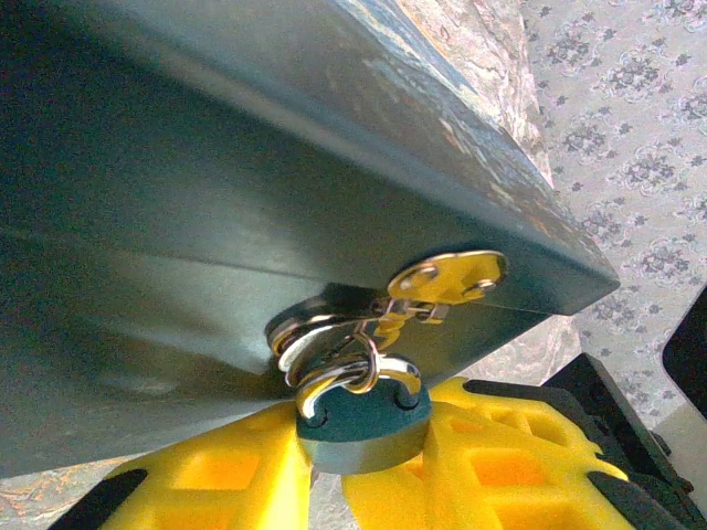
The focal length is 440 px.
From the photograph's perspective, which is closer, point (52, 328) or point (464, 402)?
point (52, 328)

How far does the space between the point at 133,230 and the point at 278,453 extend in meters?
0.044

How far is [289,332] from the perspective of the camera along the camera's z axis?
0.068 m

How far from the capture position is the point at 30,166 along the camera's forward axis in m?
0.034

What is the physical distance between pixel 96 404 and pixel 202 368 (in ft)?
0.061

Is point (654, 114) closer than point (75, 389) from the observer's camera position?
No

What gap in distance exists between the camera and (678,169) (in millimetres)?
509

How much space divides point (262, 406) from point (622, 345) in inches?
24.39

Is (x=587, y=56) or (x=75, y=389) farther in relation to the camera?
(x=587, y=56)

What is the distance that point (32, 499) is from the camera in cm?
11.4

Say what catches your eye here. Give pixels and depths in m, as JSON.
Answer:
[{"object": "blue box", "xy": [221, 199], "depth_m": 0.042}, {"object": "padlock", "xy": [361, 425], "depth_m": 0.077}]

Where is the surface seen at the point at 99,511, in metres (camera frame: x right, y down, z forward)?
(-0.033, 0.031, 0.054)

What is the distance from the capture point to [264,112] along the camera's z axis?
3.7 cm

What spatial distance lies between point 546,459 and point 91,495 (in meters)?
0.065

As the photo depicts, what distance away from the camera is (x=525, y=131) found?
0.472 m

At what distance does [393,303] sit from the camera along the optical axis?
0.234ft

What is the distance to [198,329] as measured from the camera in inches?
2.49

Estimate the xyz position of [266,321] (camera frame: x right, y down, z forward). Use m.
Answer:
(-0.014, 0.009, 0.067)
